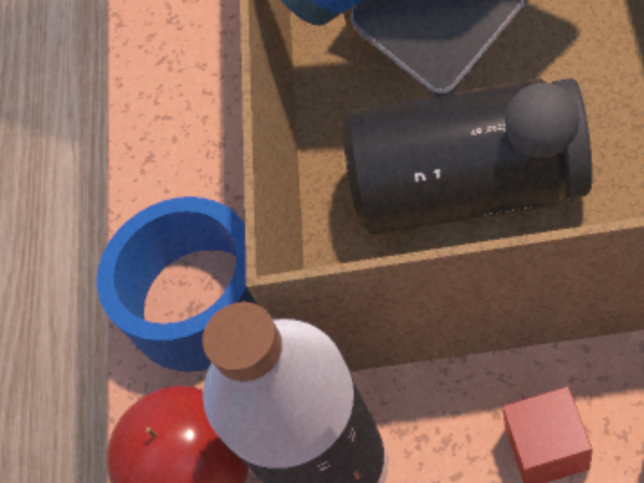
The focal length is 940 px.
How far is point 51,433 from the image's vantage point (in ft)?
4.449

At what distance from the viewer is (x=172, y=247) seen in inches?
24.28

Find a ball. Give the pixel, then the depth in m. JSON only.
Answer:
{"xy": [542, 119], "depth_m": 0.489}

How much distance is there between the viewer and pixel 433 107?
0.549 m

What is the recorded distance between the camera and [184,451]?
0.482m

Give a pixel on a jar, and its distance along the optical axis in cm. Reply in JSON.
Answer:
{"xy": [455, 161], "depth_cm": 53.5}

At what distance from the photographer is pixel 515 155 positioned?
0.530 meters

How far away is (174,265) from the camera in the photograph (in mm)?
626

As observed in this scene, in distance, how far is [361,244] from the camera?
60.0 cm
